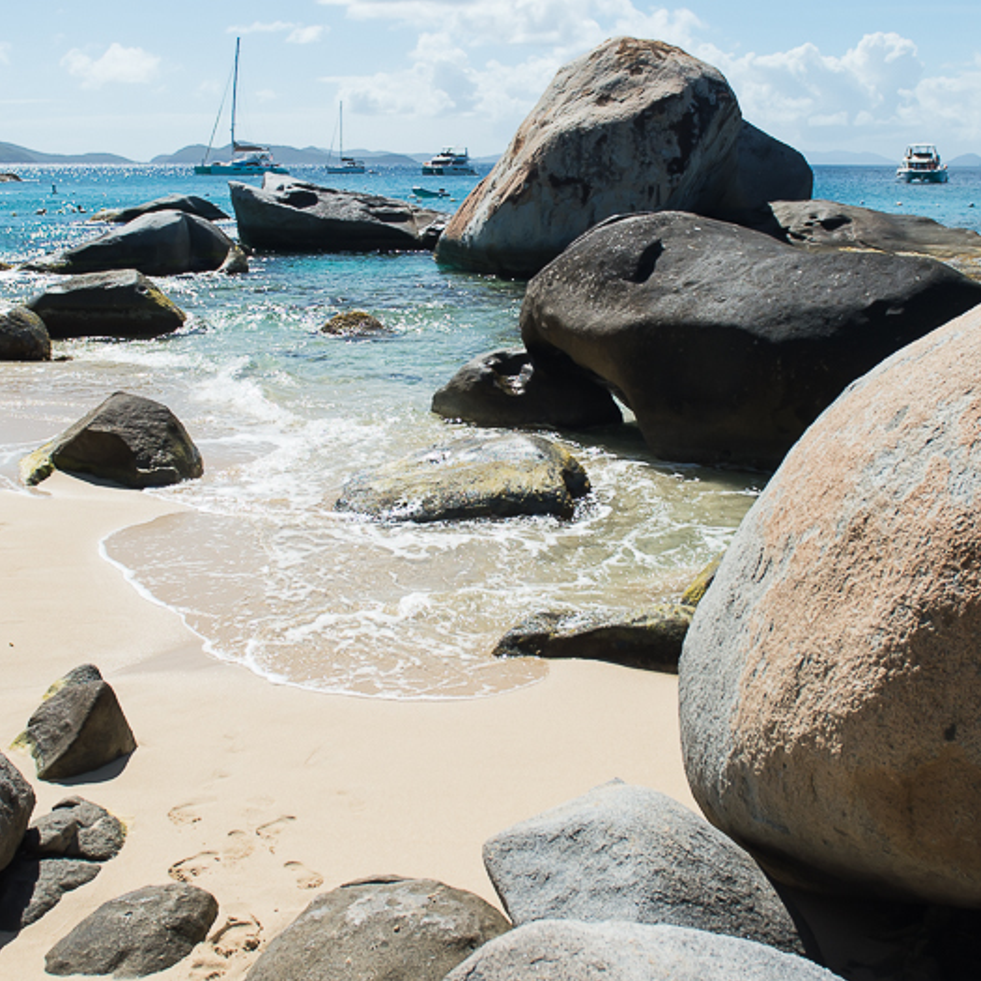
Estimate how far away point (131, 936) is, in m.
2.621
